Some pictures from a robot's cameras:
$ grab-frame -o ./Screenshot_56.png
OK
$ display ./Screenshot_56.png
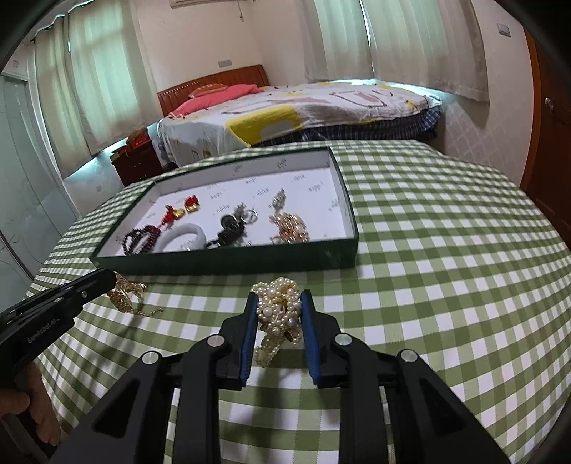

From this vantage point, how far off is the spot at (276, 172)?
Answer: 34.1 cm.
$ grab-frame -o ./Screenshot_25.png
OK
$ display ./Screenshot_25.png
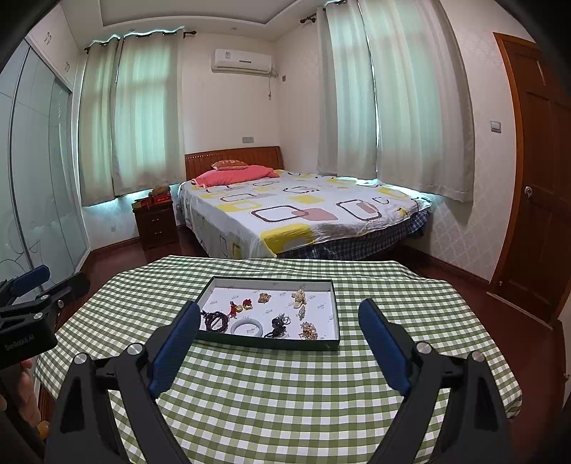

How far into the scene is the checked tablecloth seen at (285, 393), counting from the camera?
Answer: 30.7 cm.
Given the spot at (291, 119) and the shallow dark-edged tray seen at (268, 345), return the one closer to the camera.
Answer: The shallow dark-edged tray seen at (268, 345).
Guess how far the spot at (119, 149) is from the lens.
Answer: 179.3 cm.
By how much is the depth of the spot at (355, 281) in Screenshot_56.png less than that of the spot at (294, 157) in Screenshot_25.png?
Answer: 266.9 cm.
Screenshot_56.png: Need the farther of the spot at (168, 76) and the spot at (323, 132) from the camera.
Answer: The spot at (168, 76).
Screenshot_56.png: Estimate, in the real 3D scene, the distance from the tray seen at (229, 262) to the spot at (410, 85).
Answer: 171.0 cm.
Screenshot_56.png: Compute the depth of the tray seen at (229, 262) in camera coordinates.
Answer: 18.8 cm.
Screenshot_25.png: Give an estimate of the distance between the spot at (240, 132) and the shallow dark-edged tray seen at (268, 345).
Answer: 293.3 cm.
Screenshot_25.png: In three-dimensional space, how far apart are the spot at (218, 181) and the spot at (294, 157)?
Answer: 119.9 cm.
